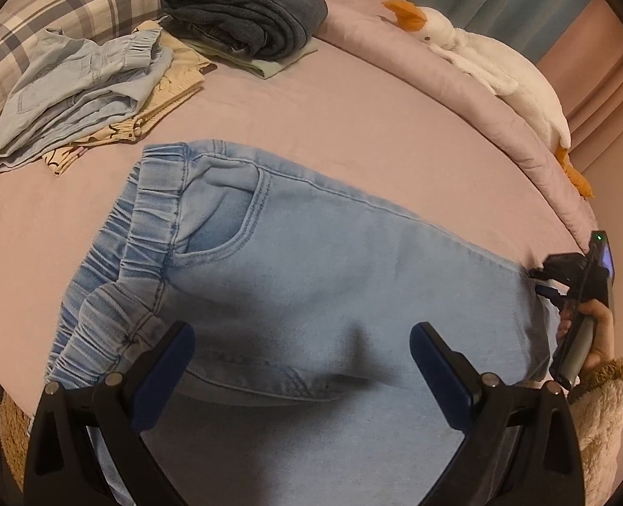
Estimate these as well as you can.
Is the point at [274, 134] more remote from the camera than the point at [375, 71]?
No.

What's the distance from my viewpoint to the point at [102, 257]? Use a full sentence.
The camera is separated from the point at [102, 257] by 12.3 centimetres.

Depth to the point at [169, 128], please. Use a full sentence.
The distance from the camera to the point at [169, 128] is 20.5 centimetres.

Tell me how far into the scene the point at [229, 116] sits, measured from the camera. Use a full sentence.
Measured from the camera, the point at [229, 116] is 23.1 centimetres away.

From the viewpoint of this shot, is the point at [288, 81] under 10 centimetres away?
No.

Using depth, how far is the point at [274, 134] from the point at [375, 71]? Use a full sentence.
The point at [274, 134] and the point at [375, 71] sit about 30.9 centimetres from each other.

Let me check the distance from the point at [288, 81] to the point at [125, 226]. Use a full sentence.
Going straight from the point at [288, 81] to the point at [125, 226] covers 27.8 centimetres.

